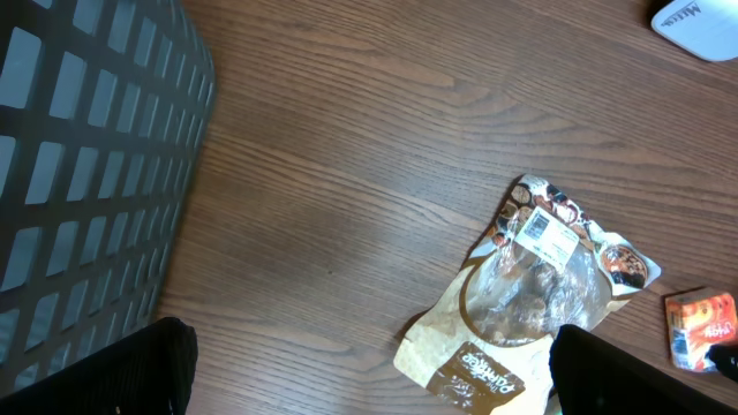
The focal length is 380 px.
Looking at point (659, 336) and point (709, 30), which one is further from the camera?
point (659, 336)

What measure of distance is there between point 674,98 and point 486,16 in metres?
0.210

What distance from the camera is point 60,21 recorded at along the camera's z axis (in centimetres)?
14.2

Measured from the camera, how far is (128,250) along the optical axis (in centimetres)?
25.8

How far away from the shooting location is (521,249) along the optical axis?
1.150ft

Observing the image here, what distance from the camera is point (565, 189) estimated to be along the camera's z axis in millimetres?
376

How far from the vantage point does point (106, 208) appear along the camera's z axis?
213 mm

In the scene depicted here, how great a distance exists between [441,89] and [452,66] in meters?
0.025

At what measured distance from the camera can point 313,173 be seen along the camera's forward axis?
365 millimetres

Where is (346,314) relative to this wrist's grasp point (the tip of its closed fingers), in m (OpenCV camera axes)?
(-0.023, 0.071, 0.278)

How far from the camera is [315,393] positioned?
0.377m

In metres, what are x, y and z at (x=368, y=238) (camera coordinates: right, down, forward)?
(-0.002, 0.029, 0.370)

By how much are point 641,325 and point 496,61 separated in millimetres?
312

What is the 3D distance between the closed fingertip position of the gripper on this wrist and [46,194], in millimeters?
159

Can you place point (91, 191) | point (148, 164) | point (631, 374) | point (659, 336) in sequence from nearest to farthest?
point (631, 374), point (91, 191), point (148, 164), point (659, 336)

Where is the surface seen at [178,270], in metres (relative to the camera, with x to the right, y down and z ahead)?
(-0.188, 0.060, 0.364)

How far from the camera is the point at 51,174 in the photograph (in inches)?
6.29

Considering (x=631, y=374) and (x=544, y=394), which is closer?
(x=631, y=374)

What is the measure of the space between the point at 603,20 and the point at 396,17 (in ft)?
0.682

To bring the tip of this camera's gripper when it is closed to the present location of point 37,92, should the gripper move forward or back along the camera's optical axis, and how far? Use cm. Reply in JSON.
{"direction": "forward", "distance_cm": 4.4}

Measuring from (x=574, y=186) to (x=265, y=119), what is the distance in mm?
314

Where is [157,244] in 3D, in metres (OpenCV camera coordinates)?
(-0.179, 0.030, 0.313)

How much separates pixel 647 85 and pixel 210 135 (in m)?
0.437

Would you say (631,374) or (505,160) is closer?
(631,374)

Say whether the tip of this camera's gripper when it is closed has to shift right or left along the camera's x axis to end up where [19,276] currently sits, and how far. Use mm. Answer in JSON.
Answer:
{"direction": "left", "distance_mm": 149}

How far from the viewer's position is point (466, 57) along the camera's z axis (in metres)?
0.365

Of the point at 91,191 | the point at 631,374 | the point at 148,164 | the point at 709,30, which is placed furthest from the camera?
the point at 709,30
